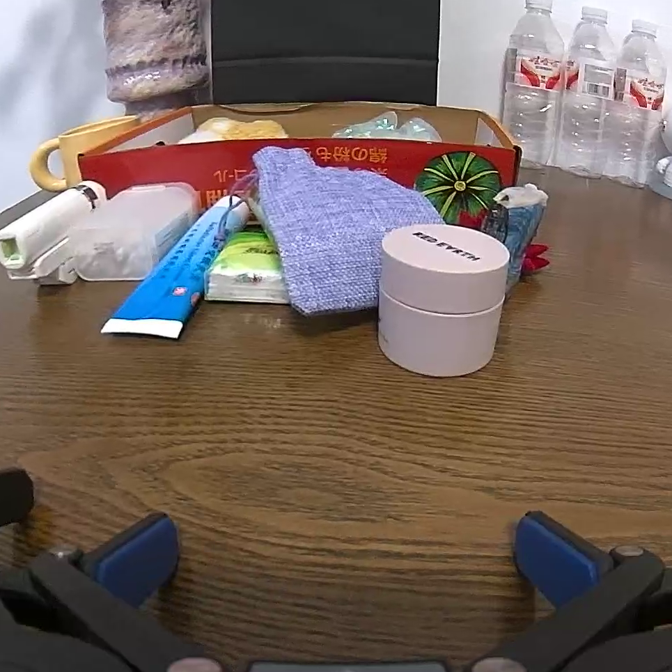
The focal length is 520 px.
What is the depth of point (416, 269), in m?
0.194
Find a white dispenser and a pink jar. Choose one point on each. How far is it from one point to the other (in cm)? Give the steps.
White dispenser: at (35, 236), depth ≈ 26.1 cm
Pink jar: at (442, 305), depth ≈ 19.8 cm
Offset across the image ≈ 23.4 cm
Depth offset = 26.1 - 19.8 = 6.3 cm
Distance = sqrt(offset across the image^2 + depth offset^2) = sqrt(23.4^2 + 6.3^2) = 24.2 cm
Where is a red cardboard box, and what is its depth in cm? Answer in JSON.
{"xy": [182, 170], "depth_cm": 33.6}
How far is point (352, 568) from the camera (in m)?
0.147
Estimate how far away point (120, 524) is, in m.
0.157
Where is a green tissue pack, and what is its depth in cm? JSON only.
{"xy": [244, 264], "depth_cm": 26.6}
